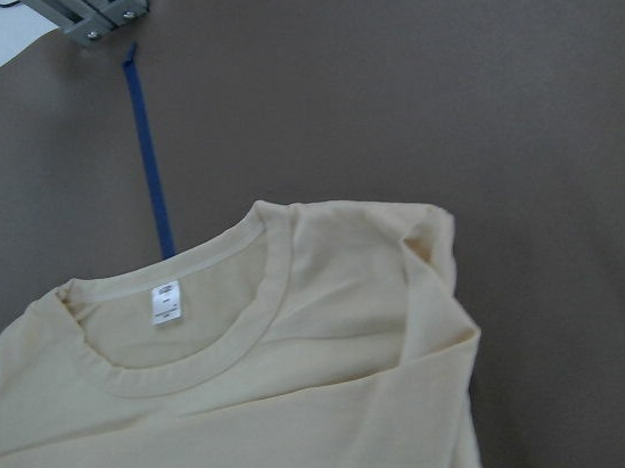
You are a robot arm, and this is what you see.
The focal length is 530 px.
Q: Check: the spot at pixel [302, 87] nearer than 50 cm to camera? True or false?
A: true
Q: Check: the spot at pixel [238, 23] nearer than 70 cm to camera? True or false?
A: true
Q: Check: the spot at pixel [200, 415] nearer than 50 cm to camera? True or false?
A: true
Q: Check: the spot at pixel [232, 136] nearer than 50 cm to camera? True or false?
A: true
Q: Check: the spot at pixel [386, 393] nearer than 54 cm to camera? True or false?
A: true
